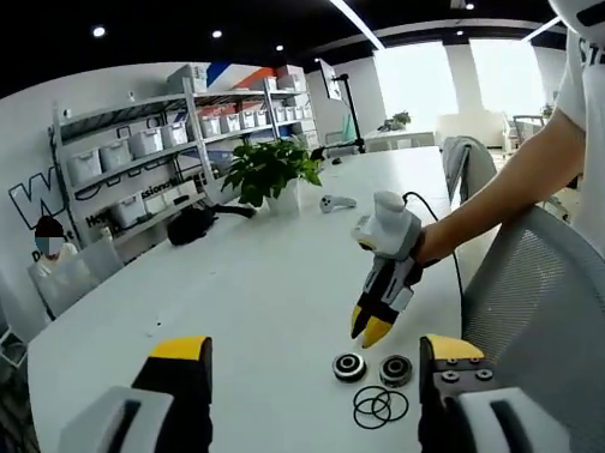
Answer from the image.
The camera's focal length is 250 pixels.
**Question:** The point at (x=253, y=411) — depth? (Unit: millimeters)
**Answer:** 267

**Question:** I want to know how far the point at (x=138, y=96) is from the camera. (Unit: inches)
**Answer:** 90.1

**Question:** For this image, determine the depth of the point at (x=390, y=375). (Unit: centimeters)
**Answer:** 25.5

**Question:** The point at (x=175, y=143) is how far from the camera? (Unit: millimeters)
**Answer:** 2211

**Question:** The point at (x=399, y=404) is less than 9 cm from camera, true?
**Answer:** no

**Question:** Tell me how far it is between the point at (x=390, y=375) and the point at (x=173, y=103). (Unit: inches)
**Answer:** 121.4

